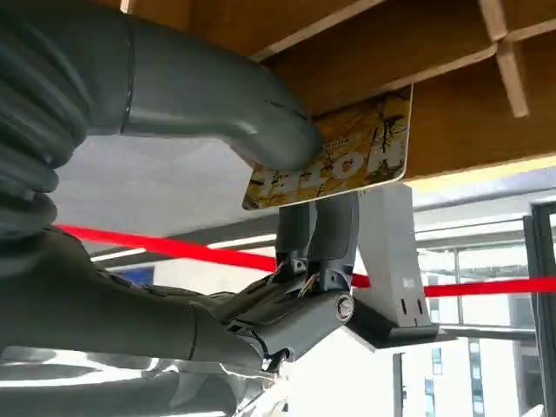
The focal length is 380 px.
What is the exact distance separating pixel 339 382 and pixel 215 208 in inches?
74.37

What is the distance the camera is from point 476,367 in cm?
334.3

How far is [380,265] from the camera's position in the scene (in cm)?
116.2

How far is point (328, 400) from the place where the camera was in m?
2.94

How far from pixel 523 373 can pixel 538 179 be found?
1773mm

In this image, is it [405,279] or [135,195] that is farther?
[135,195]

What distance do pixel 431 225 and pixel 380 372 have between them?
1468 mm

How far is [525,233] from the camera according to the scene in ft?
9.82

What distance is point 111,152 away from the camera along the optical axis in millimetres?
2412

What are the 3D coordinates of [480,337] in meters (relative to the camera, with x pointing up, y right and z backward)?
(-1.176, 1.844, -3.238)

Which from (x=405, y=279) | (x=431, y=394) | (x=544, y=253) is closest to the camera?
(x=405, y=279)

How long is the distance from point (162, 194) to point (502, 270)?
128.51 inches

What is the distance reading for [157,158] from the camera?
249.7cm

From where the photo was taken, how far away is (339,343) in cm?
315.7

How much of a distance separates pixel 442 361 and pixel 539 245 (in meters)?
1.49

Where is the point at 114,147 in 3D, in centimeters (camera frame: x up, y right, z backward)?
(36.6, -97.1, -233.8)

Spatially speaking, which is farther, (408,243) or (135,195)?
(135,195)

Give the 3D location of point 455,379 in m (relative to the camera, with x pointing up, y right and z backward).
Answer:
(-1.648, 1.710, -3.446)

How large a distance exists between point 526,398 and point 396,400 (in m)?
1.14

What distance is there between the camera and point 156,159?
2.50 m

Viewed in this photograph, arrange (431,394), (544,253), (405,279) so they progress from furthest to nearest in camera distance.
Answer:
1. (431,394)
2. (544,253)
3. (405,279)

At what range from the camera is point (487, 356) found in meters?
3.28

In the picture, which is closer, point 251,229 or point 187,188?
point 187,188
